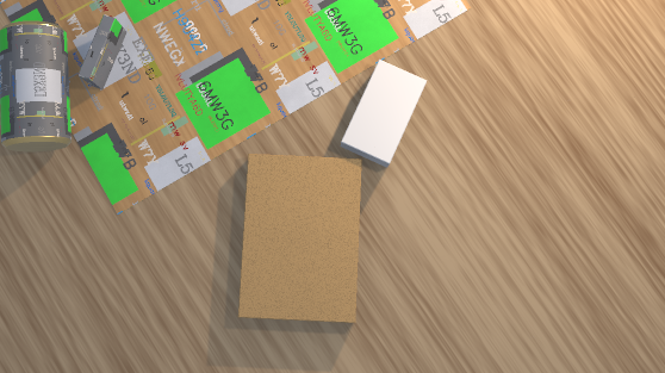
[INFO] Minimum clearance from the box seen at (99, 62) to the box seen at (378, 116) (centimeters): 25.6
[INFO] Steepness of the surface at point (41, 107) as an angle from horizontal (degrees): 28
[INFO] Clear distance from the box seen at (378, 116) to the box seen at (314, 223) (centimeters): 0.6
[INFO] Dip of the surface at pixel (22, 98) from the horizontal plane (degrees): 3
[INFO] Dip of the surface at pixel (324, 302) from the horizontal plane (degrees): 0
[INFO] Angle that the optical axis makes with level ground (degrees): 84
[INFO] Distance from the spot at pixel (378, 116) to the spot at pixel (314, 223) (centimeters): 12.6
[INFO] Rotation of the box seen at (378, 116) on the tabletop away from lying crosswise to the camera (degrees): 65
